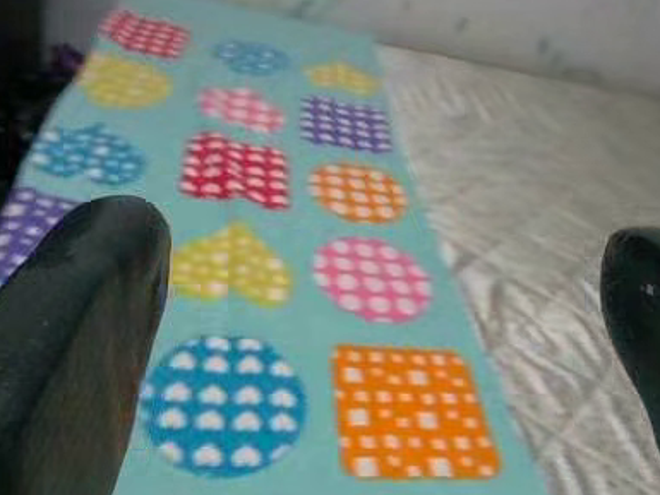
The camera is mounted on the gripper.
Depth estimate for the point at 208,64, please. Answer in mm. 1043 millimeters.
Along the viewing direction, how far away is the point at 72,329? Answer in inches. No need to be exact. 3 inches.
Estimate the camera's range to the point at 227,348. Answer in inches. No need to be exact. 24 inches.
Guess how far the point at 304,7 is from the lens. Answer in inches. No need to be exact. 52 inches.
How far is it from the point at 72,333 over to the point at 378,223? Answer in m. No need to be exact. 0.77 meters.
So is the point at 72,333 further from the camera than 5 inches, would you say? No.
